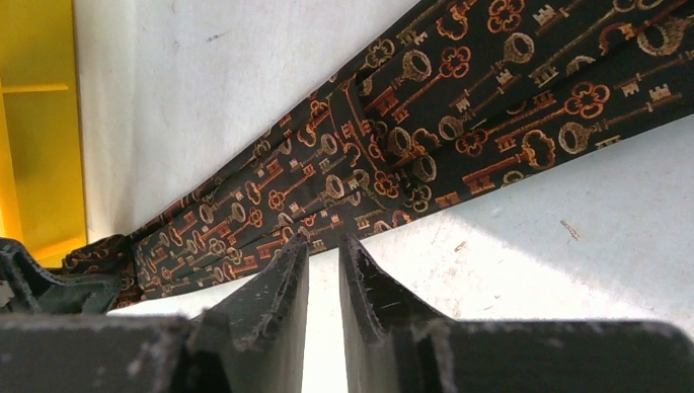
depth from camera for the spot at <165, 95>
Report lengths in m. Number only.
0.242
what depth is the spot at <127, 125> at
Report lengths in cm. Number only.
27.3
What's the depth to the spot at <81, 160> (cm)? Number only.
32.1
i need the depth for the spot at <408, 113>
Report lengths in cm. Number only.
14.9
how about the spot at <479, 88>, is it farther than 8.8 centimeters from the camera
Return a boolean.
true
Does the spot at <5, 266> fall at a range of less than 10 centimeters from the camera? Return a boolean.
false
